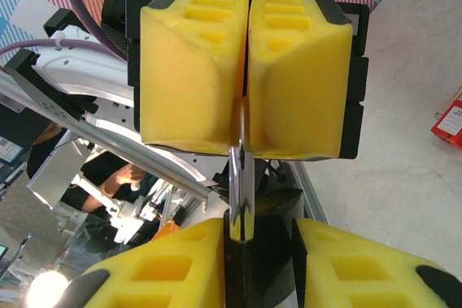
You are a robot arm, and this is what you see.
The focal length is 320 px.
Along the gripper's pointing direction, how far is the fingertip plane from the white label seen at (458, 116)? I need it in mm. -> 240mm
How big is the sideways gap from the hand to the white label seen at (458, 116), and which way? I need it in mm. -> right: 216mm
